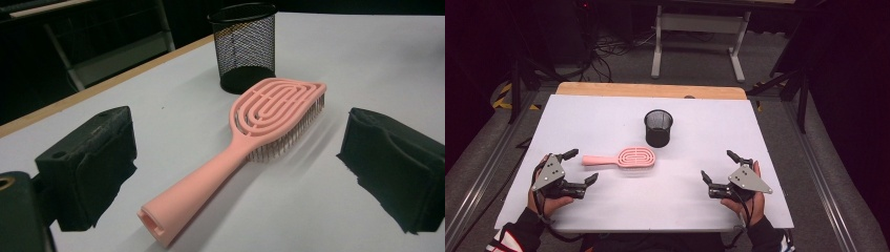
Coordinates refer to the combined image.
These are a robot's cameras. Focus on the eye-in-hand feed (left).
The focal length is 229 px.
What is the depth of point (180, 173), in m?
0.217
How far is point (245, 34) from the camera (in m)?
0.275
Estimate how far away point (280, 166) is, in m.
0.207
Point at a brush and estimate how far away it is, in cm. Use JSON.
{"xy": [252, 142], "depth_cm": 19.7}
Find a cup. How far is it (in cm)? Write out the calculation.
Location: (245, 47)
Edges: (217, 53), (274, 42)
Apparent size = √((274 - 217)² + (53 - 42)²) = 58 px
Physical size ≈ 7.8 cm
Distance from the camera = focal length · physical size / apparent size = 229 · 7.8 / 58 = 30.8 cm
